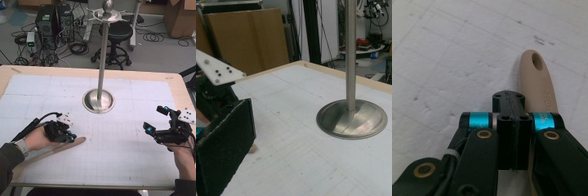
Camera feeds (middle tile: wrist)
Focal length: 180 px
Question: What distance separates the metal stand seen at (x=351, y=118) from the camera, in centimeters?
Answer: 34.8 centimetres.

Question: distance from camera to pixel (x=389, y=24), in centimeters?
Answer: 310.5 centimetres.

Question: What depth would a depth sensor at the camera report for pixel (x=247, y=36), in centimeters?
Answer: 190.9 centimetres.

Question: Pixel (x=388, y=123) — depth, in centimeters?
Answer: 32.5 centimetres.

